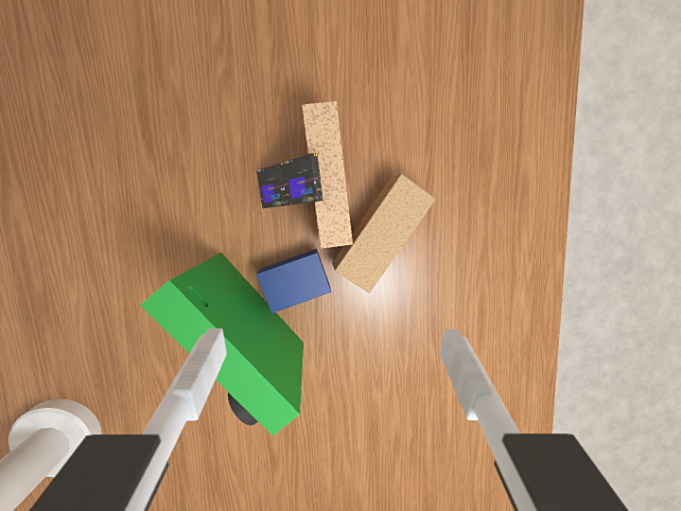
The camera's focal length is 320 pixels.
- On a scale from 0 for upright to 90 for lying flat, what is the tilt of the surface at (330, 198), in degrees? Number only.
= 90
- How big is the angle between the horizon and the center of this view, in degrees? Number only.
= 79
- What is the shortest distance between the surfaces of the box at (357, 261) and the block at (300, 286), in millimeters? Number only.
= 11
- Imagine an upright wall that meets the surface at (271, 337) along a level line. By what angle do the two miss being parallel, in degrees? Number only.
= 0
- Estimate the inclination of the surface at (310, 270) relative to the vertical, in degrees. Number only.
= 90
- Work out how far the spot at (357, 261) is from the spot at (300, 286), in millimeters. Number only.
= 70
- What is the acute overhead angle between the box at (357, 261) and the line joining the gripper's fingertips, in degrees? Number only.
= 56
